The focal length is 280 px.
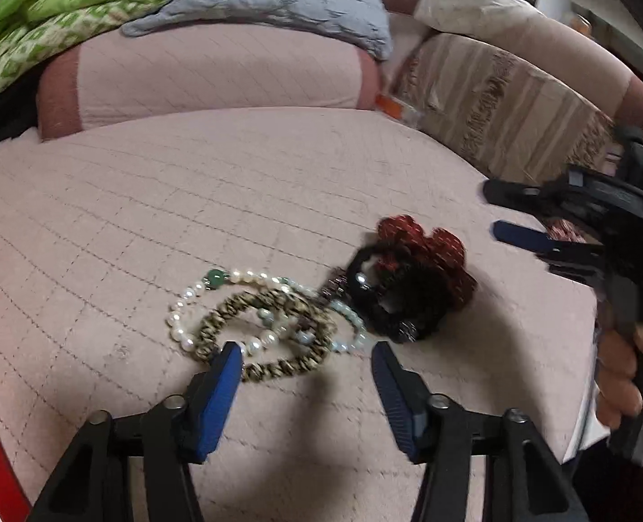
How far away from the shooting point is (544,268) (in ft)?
1.054

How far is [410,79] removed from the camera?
62.2cm

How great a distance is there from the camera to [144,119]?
0.348 meters

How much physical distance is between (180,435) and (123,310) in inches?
4.34

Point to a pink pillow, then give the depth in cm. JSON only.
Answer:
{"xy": [219, 74], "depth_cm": 41.0}

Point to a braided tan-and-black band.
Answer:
(282, 366)

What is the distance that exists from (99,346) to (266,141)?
315 mm

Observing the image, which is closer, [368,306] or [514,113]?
[368,306]

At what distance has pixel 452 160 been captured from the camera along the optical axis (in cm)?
53.2

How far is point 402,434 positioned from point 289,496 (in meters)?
0.067

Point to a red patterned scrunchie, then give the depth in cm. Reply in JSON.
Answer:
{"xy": [426, 244], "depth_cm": 21.0}

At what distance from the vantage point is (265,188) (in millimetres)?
262

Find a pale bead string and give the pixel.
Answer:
[348,316]

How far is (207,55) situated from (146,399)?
0.539 m

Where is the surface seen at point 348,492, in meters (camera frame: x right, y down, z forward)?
(0.015, 0.108, 0.096)

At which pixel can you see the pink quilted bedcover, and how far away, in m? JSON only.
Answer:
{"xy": [129, 209], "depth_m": 0.192}

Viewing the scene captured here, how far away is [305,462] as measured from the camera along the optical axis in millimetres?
105

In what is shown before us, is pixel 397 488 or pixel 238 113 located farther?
pixel 238 113

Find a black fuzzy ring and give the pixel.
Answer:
(399, 308)

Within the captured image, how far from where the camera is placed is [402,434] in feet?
0.233

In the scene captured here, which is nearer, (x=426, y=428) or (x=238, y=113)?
(x=426, y=428)

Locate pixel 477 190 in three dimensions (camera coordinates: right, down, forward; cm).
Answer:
(29.1, -13.3, 44.6)

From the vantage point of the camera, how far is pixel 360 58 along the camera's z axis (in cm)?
57.8
